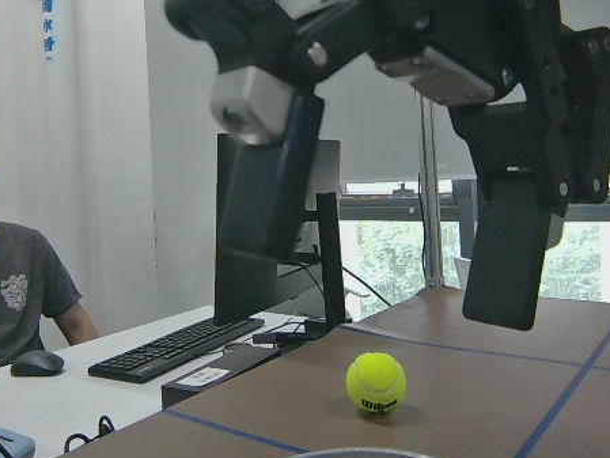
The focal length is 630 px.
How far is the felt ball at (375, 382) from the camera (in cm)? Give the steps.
Actual span ≈ 6.4 cm
Endpoints: (375, 352), (375, 412)
Span in the image = 412 − 352 = 60 px
Depth = focal length × actual span / span in the image = 630 × 6.4 / 60 = 67.2 cm
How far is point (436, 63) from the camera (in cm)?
16.2
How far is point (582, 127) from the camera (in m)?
0.190
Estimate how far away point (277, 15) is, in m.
0.137
